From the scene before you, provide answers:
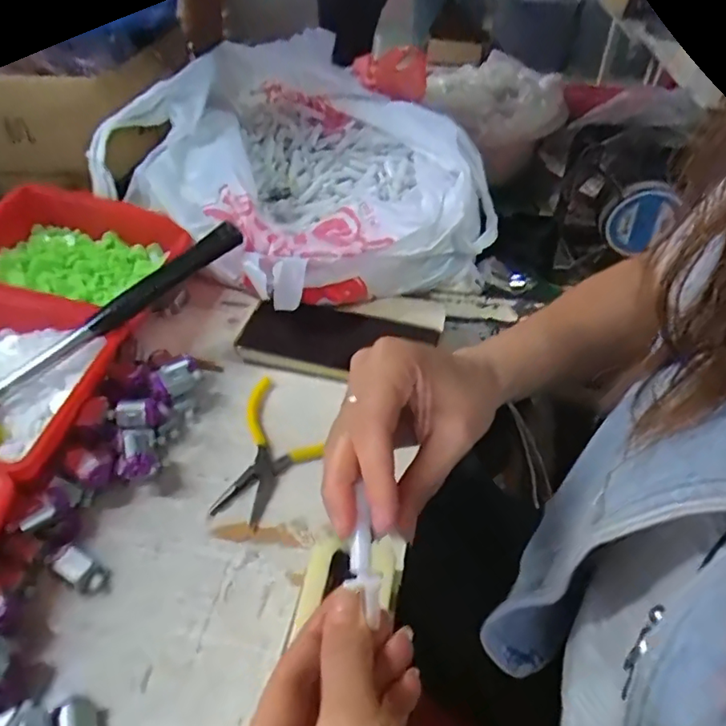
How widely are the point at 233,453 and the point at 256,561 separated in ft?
0.295

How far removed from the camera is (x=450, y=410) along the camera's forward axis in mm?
278

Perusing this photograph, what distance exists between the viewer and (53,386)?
1.321ft

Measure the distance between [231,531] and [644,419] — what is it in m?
0.253

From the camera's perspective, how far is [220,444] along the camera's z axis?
417 mm

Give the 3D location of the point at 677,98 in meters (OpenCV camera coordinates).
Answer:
(0.381, -0.320, 0.689)

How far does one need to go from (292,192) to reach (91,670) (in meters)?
0.496

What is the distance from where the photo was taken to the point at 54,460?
0.367m

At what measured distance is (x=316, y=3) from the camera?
129.1cm

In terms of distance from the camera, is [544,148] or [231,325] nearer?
[231,325]

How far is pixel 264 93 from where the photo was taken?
2.352 feet

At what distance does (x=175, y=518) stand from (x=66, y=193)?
13.46 inches

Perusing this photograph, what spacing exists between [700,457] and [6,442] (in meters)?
0.391

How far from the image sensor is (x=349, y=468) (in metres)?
0.255

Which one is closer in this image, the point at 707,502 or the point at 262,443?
the point at 707,502

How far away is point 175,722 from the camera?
0.940 feet

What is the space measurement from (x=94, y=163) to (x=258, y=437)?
0.338m

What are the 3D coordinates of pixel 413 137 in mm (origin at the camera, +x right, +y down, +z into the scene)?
(51, -227, 573)

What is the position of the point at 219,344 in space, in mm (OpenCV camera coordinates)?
(-123, -16, 488)

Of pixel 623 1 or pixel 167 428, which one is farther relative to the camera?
pixel 623 1

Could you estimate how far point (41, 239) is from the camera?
515 mm

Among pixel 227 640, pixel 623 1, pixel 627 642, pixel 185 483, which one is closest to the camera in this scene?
pixel 627 642

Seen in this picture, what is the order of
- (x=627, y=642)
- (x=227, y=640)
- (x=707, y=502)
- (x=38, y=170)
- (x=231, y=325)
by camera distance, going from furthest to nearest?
(x=38, y=170) > (x=231, y=325) > (x=227, y=640) > (x=627, y=642) > (x=707, y=502)
